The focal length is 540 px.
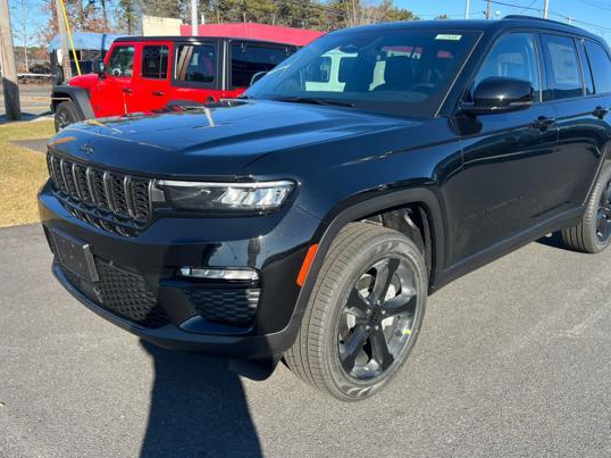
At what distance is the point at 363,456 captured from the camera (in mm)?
2324

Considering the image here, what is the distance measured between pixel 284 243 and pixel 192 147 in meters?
0.58

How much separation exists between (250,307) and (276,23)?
67470 mm

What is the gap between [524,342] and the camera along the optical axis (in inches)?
130

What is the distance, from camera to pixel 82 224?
254 centimetres

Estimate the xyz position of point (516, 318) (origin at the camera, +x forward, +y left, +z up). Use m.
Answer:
(3.61, -1.42, -0.60)

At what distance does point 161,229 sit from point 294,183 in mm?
557

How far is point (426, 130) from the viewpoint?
2719 millimetres

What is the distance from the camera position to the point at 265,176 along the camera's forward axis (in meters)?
2.08

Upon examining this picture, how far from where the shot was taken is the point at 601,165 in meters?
4.49

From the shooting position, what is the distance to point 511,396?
2.74m

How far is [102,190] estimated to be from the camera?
2441 millimetres

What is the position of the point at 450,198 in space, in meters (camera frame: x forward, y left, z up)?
(2.81, -0.76, 0.16)

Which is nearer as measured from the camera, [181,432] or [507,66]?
[181,432]

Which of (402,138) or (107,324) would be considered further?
(107,324)

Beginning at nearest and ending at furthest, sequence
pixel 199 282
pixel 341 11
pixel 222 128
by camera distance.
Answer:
1. pixel 199 282
2. pixel 222 128
3. pixel 341 11

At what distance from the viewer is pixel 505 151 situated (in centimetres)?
318

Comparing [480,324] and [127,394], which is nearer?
[127,394]

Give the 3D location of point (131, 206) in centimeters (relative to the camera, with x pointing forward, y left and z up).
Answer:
(228, 73, 10)

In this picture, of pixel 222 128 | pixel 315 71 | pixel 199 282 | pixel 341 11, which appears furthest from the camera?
pixel 341 11

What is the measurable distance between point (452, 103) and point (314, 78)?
3.54 feet

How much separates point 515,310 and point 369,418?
5.46 ft

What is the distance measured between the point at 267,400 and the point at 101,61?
8518mm
